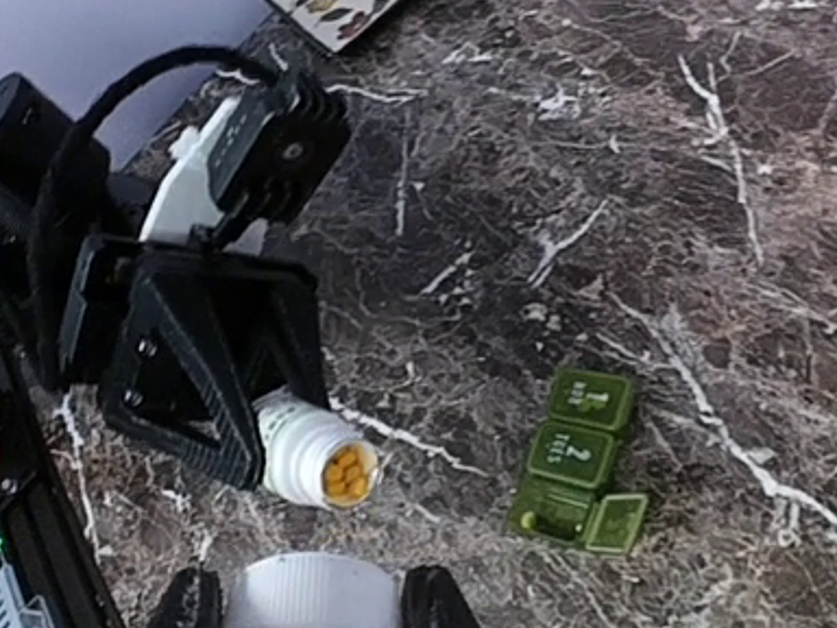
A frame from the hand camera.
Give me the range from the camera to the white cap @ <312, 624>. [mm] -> 78 mm
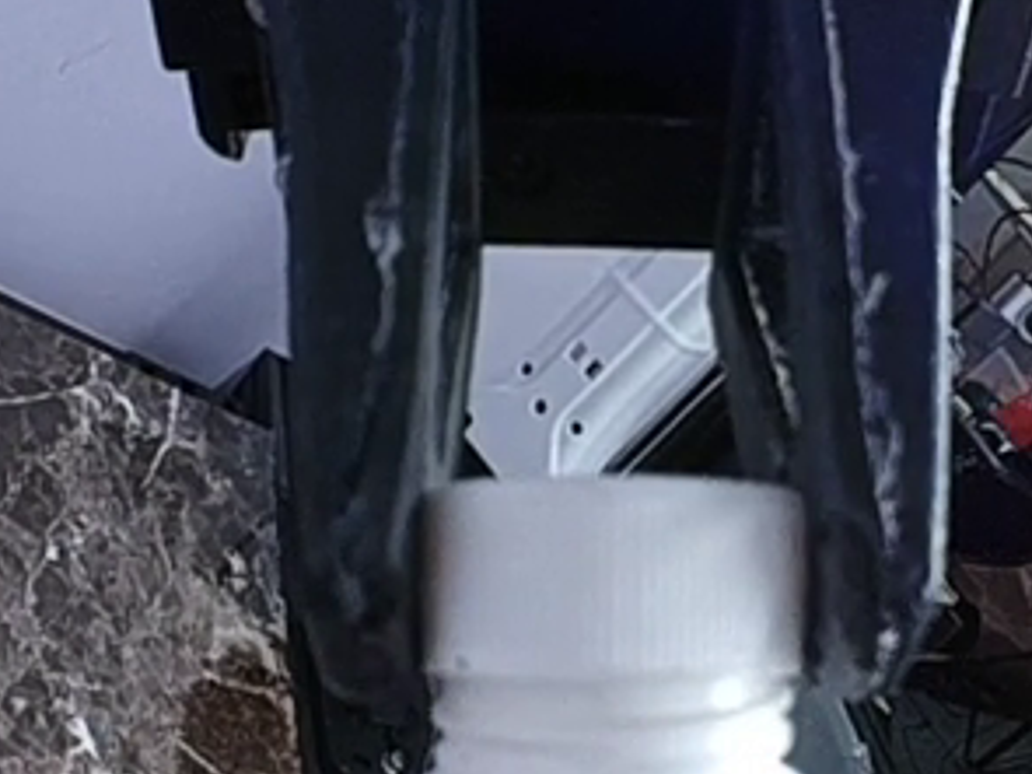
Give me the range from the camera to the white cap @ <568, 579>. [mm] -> 68 mm
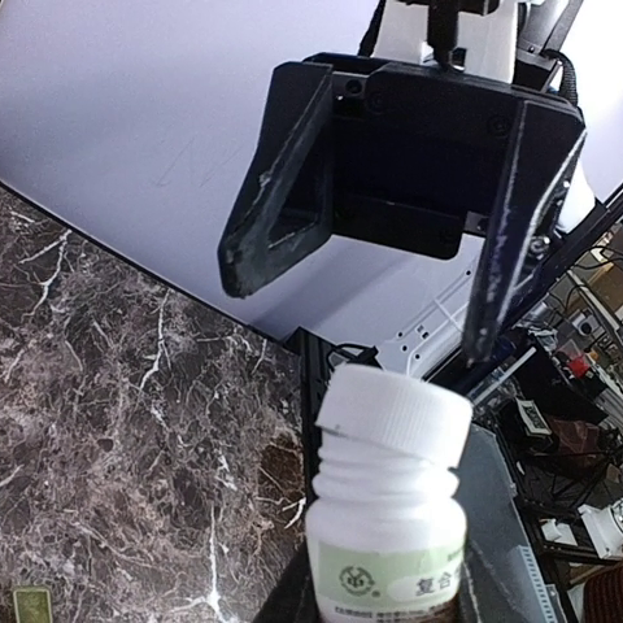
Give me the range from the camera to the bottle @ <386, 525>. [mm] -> 64 mm
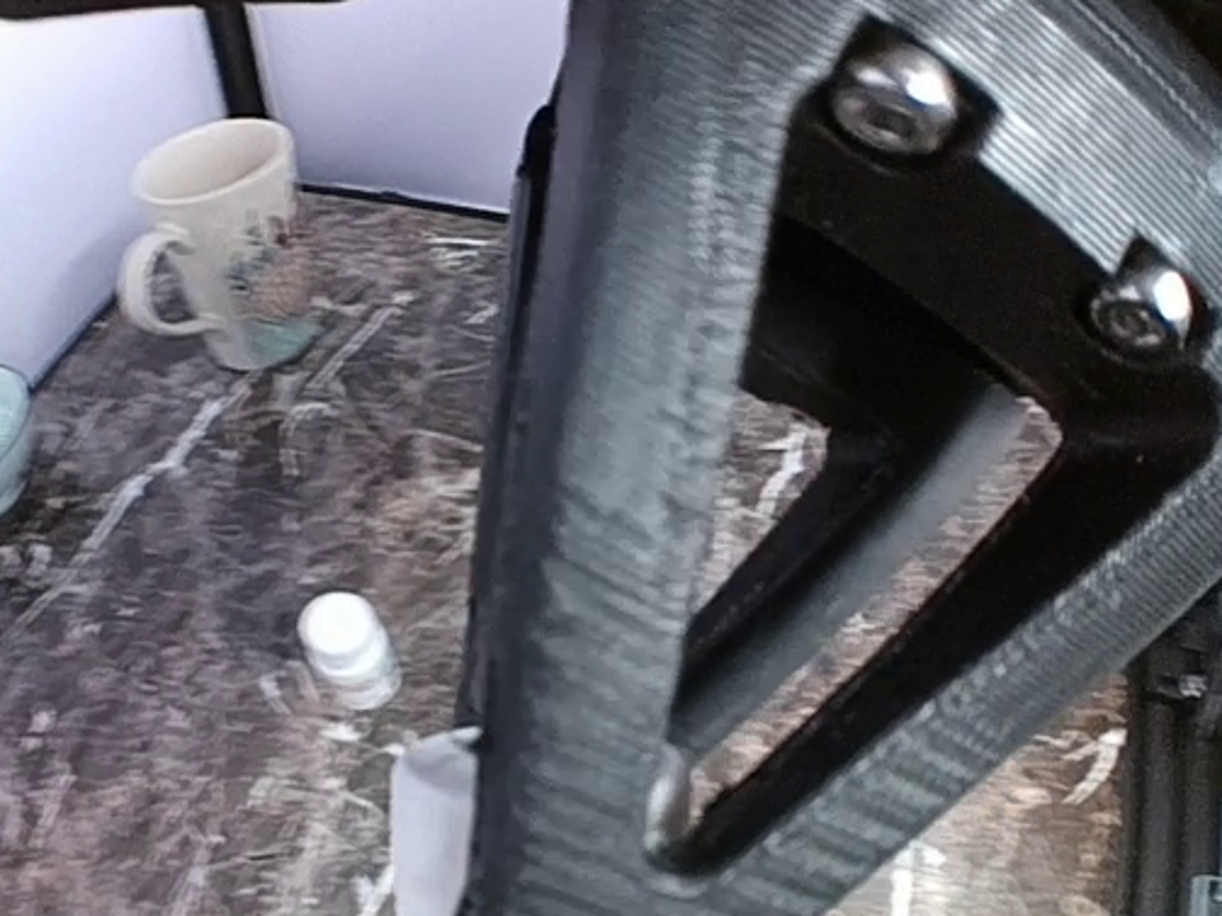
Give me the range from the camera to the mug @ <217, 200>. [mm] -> 389 mm
